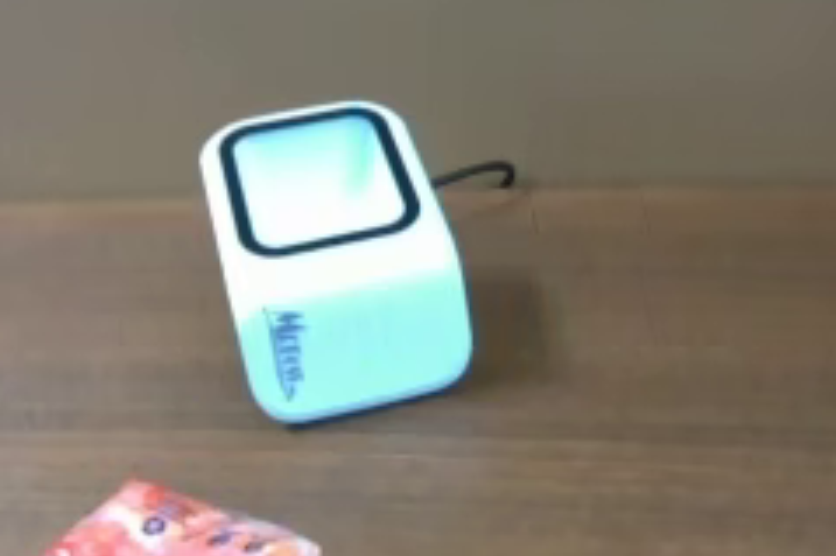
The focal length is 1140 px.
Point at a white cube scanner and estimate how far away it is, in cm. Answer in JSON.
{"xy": [337, 253], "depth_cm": 43.2}
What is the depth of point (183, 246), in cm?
60.3
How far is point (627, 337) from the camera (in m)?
0.479
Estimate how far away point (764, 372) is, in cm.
44.8
